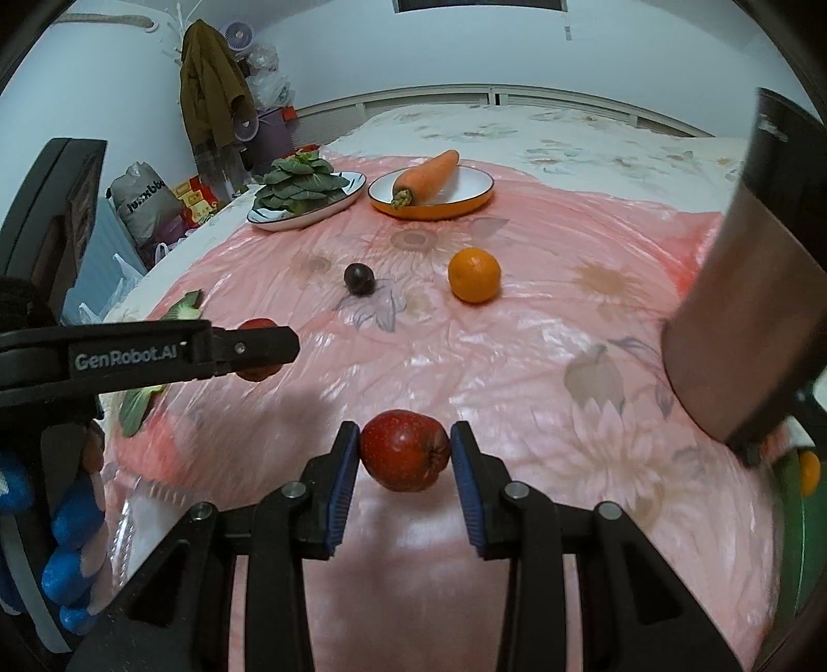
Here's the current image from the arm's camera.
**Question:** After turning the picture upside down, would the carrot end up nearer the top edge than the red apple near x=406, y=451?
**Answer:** no

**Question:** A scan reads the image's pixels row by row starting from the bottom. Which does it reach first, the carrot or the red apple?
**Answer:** the red apple

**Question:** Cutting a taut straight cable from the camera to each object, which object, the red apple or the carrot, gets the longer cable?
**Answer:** the carrot

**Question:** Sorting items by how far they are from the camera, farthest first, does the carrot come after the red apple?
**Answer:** no

